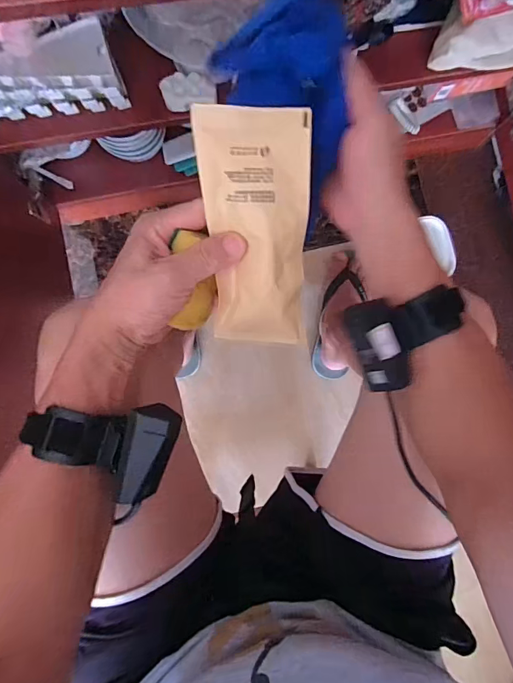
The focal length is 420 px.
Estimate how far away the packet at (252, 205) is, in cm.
30.9
